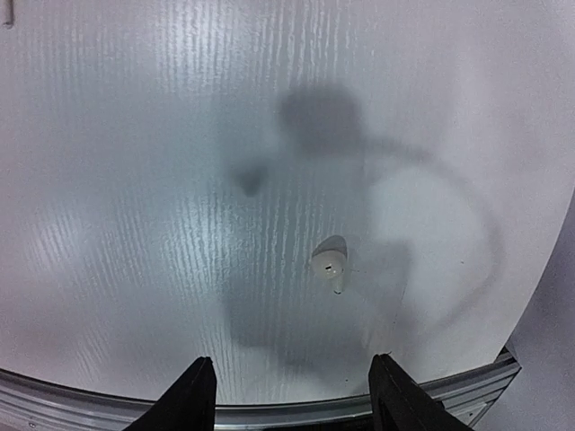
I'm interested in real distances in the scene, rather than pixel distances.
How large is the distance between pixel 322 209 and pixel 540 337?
308 millimetres

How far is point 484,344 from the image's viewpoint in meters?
0.23

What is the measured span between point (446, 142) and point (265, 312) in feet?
0.47

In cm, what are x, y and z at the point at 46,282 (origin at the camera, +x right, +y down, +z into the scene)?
(-15.8, 4.4, 15.3)

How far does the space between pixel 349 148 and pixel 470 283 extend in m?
0.14

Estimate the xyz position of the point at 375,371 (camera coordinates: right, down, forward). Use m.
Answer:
(0.028, 0.052, 0.090)

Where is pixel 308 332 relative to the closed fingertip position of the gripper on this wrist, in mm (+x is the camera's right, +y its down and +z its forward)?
(12, 24, 96)

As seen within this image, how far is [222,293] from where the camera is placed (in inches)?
6.64

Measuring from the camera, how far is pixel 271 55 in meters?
0.12

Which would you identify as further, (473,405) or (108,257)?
(473,405)

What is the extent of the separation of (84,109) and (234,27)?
8.1 cm

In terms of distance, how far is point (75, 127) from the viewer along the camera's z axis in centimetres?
12.1

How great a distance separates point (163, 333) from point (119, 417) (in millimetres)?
153

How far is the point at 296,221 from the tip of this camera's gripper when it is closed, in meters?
0.08

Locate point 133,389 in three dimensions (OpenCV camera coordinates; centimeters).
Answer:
(-12.8, 14.3, 20.1)

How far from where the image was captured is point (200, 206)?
146 millimetres

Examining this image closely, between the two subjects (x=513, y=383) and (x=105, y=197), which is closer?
(x=105, y=197)

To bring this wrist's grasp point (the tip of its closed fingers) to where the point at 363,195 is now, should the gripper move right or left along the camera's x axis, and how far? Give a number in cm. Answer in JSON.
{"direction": "right", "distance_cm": 3.7}

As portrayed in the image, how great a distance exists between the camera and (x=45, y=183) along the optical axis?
129 millimetres

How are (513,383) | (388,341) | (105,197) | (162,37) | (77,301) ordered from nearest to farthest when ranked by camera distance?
(162,37) → (105,197) → (77,301) → (388,341) → (513,383)

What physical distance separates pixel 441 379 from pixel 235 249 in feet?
0.83

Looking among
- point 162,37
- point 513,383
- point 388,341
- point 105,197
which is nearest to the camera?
point 162,37

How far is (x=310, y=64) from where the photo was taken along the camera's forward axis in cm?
12.5

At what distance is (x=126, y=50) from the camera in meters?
0.11

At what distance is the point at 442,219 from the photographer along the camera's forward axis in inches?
6.52

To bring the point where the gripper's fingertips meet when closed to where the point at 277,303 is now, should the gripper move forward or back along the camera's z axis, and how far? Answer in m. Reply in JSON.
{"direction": "forward", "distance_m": 0.083}

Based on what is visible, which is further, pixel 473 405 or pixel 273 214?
pixel 473 405
